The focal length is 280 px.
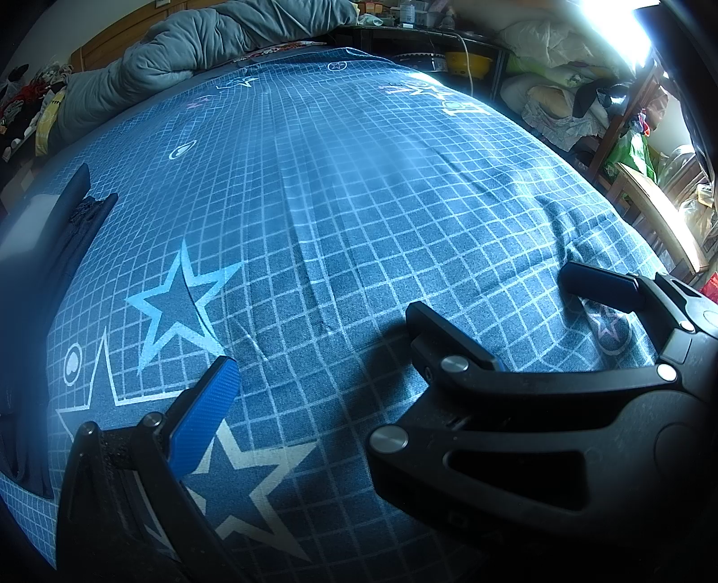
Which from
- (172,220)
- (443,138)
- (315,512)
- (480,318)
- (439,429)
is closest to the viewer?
(439,429)

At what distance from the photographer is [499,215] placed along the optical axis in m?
0.173

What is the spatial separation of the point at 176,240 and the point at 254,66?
72.5 cm

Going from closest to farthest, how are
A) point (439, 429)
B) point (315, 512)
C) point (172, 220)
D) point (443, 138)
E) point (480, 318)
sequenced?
point (439, 429) < point (315, 512) < point (480, 318) < point (172, 220) < point (443, 138)

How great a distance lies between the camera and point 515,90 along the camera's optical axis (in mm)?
1785

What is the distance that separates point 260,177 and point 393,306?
14.7cm

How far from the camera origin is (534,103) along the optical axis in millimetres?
1630

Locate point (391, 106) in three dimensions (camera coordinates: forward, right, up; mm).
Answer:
(282, 48, 230)

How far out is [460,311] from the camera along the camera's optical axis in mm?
134

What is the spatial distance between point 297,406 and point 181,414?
50 millimetres

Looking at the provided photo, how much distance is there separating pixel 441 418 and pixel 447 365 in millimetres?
16

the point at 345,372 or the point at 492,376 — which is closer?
the point at 492,376

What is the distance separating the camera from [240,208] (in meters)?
0.176

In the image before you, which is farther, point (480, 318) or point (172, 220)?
point (172, 220)

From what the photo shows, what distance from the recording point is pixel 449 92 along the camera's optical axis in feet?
1.095

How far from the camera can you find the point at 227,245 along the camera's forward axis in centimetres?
15.9

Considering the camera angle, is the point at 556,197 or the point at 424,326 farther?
the point at 556,197

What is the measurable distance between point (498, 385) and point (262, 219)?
161 mm

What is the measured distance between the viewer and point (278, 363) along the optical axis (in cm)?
12.1

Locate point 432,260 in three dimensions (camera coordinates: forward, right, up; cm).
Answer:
(15.2, 4.5, 1.9)

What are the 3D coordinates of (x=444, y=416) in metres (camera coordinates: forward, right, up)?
(0.069, 0.025, -0.034)

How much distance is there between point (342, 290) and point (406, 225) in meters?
0.061

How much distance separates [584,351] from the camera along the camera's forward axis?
12.2cm
